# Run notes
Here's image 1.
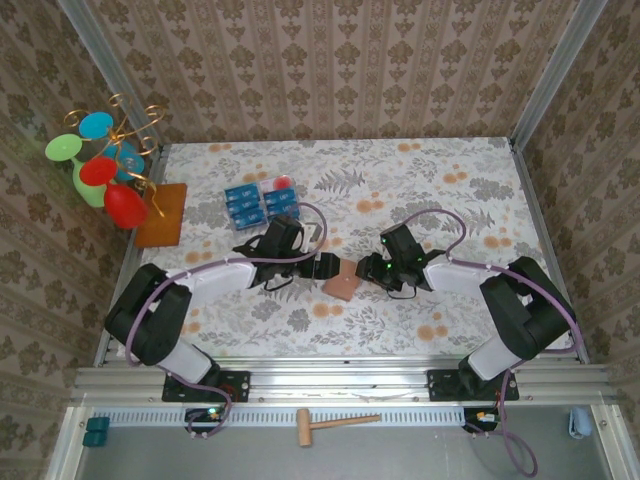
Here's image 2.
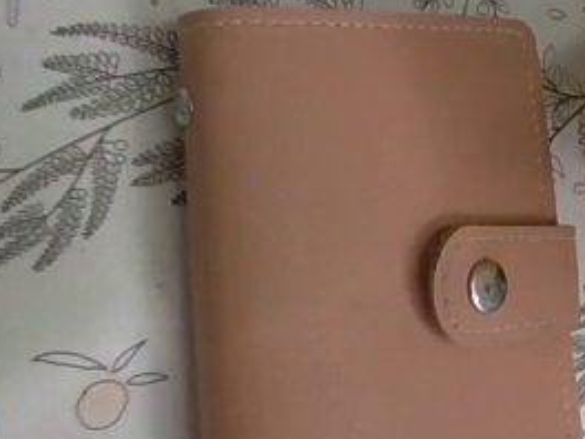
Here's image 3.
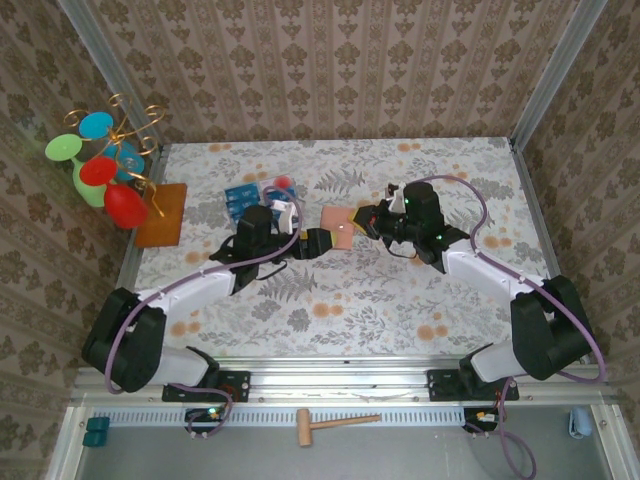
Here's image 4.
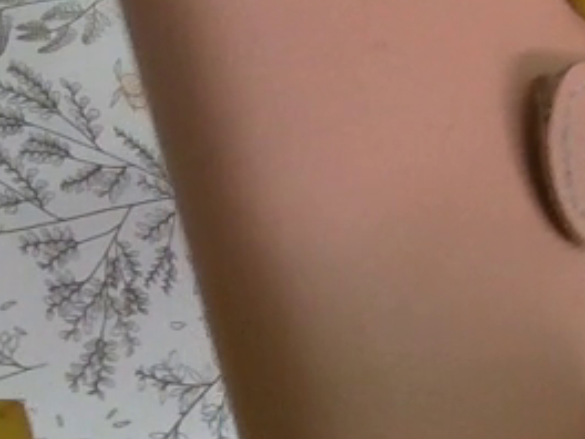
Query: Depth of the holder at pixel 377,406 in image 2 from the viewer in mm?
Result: The distance from the camera to the holder at pixel 377,406 in image 2 comes out to 154 millimeters.
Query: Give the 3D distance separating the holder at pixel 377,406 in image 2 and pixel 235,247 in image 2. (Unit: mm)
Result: From the holder at pixel 377,406 in image 2 to pixel 235,247 in image 2 it is 38 millimeters.
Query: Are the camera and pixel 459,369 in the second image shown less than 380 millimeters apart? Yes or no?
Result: yes
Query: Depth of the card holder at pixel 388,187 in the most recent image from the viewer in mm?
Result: The estimated depth of the card holder at pixel 388,187 in the most recent image from the camera is 81 millimeters.
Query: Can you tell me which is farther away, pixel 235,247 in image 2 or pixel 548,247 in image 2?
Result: When pixel 235,247 in image 2 and pixel 548,247 in image 2 are compared by camera distance, the farther is pixel 548,247 in image 2.
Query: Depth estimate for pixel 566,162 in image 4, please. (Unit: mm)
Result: The estimated depth of pixel 566,162 in image 4 from the camera is 96 millimeters.
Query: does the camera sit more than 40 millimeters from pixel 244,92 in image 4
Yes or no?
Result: yes
